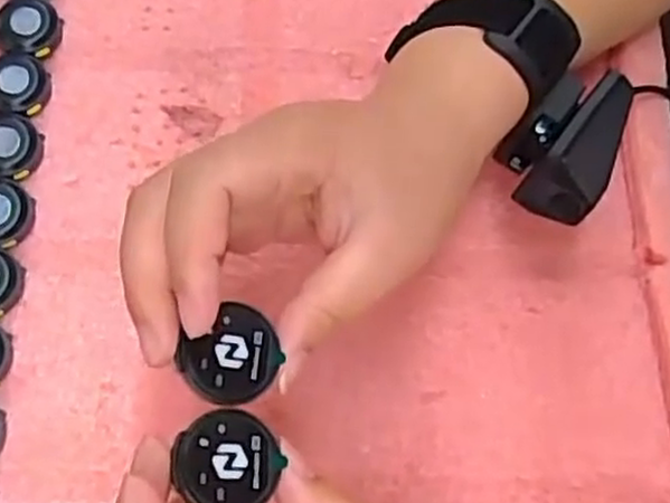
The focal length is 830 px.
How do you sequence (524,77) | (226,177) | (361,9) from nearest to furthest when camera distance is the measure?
(226,177), (524,77), (361,9)

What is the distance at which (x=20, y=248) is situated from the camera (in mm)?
349

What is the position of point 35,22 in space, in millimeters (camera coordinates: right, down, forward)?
(-139, -106, 368)

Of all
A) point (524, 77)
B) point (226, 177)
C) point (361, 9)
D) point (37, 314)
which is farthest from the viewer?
point (361, 9)

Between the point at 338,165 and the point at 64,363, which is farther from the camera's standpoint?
the point at 64,363

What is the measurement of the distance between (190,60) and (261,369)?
0.19 metres

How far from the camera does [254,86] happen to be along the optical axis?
383 millimetres

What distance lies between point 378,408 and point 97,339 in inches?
4.74

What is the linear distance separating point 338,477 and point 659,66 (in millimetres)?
241

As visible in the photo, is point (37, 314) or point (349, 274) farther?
point (37, 314)

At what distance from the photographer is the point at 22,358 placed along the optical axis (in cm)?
33.8

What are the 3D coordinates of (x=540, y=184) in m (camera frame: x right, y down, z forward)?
(0.080, -0.026, 0.331)

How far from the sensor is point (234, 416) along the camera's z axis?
0.785ft

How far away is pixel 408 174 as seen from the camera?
0.26 metres

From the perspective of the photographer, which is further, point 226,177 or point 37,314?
point 37,314

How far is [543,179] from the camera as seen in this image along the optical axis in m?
0.33

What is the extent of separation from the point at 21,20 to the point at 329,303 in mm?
220

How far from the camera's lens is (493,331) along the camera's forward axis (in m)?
0.36

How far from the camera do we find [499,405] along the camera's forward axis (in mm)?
355

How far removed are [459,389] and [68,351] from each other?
0.16 m

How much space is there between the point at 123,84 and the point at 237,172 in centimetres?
17.7

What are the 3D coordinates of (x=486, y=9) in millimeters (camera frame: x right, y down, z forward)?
(58, -94, 320)

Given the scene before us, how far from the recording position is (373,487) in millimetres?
343
